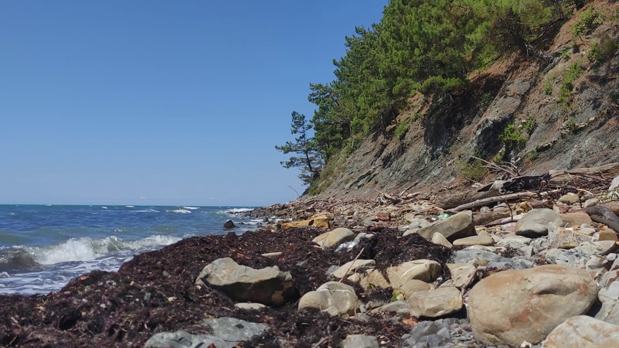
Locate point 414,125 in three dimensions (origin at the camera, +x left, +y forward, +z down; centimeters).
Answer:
(-569, 2489, -262)

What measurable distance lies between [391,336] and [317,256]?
10.7ft

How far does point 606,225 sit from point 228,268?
4939 mm

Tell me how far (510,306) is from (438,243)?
3.20m

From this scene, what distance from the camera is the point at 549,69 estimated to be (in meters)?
16.1

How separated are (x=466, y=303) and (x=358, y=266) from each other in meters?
1.84

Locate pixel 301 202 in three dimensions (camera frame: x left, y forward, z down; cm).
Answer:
(59, 3308, 212)

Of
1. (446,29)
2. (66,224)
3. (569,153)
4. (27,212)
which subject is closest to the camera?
(569,153)

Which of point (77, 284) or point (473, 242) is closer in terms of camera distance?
point (77, 284)

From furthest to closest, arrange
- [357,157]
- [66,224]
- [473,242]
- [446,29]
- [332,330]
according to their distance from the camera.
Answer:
[357,157] > [66,224] > [446,29] > [473,242] > [332,330]

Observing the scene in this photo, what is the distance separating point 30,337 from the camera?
3798 mm

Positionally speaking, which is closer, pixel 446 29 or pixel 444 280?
pixel 444 280

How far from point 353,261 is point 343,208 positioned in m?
11.7

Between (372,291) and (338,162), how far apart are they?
33611 millimetres

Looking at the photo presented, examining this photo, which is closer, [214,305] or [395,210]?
[214,305]

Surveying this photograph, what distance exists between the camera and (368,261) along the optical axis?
5.86 meters

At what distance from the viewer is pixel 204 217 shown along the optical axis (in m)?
32.0

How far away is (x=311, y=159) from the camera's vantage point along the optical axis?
159 ft

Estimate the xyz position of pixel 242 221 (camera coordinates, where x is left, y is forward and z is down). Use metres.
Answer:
(3.58, 24.30, 2.54)

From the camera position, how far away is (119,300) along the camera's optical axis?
14.5 ft

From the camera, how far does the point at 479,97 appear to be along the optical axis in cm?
2003

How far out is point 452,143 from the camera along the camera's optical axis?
64.1 feet

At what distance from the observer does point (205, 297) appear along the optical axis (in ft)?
15.7
